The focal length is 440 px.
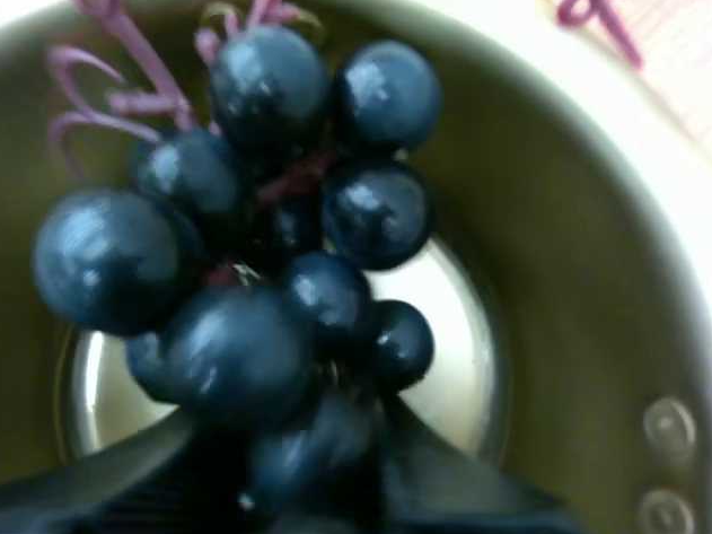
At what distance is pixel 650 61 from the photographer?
0.483 feet

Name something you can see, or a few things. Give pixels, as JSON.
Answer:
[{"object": "pot", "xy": [580, 289]}, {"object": "grapes", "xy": [265, 256]}]

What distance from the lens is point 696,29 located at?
0.489 ft

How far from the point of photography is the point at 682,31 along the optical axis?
0.149m

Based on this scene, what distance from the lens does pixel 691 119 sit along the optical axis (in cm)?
14.5
